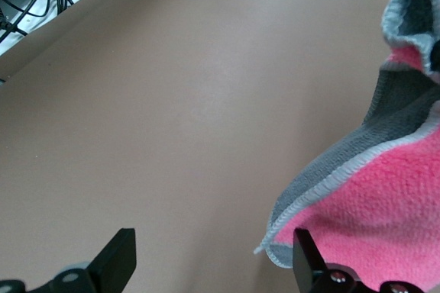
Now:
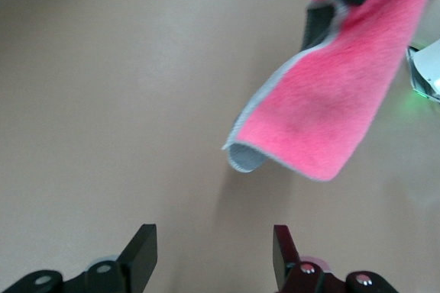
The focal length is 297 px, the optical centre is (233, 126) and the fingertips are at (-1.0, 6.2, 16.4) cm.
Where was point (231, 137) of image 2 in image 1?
[267, 239]
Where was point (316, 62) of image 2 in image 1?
[407, 165]
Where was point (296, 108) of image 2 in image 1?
[368, 224]
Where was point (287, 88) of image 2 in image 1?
[355, 195]
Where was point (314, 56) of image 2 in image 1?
[404, 154]
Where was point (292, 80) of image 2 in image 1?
[365, 186]
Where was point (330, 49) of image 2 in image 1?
[430, 148]
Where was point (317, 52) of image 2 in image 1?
[408, 148]
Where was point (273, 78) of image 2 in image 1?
[334, 175]
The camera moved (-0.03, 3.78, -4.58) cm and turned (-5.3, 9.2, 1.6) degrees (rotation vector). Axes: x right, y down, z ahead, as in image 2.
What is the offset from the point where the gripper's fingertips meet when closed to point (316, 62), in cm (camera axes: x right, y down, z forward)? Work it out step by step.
Match in image 1: (407, 165)
Lens distortion: small
Corrected for the turn = (407, 165) rotated by (5.3, -9.2, -1.6) degrees = (348, 132)
Disparity in y = 132 − 62 = 70 px
Pixels from centre = 132 − 126 = 6 px
Depth = (focal length × move down − pixels from centre × move ahead) ÷ disparity = (297 × 3.78 − 6 × (-4.58)) ÷ 70 = (1122.66 − (-27.48)) ÷ 70 = 1150.14 ÷ 70 = 16.4 cm
Right of the camera = (x − centre x) × depth ÷ focal length = (316 − 233) × 16.4 ÷ 297 = 4.6 cm
Down from the camera = (y − centre y) × depth ÷ focal length = (62 − 126) × 16.4 ÷ 297 = -3.5 cm
Offset = (right, down, depth) − fingertips = (4.6, -3.5, 16.4) − (-1.0, 6.2, 16.4) = (5.6, -9.7, 0.0) cm
Would closing now pinch that exact spot? no
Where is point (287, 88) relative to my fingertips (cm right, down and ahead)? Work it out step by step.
Match in image 1: (355, 195)
Lens distortion: small
Corrected for the turn = (355, 195) rotated by (5.3, -9.2, -1.6) degrees = (302, 161)
Disparity in y = 161 − 88 = 73 px
Pixels from centre = 161 − 126 = 35 px
Depth = (focal length × move down − pixels from centre × move ahead) ÷ disparity = (297 × 3.78 − 35 × (-4.58)) ÷ 73 = (1122.66 − (-160.3)) ÷ 73 = 1282.96 ÷ 73 = 17.6 cm
Right of the camera = (x − centre x) × depth ÷ focal length = (287 − 233) × 17.6 ÷ 297 = 3.2 cm
Down from the camera = (y − centre y) × depth ÷ focal length = (88 − 126) × 17.6 ÷ 297 = -2.3 cm
Offset = (right, down, depth) − fingertips = (3.2, -2.3, 17.6) − (-1.0, 6.2, 16.4) = (4.2, -8.5, 1.2) cm
Would closing now pinch that exact spot? no
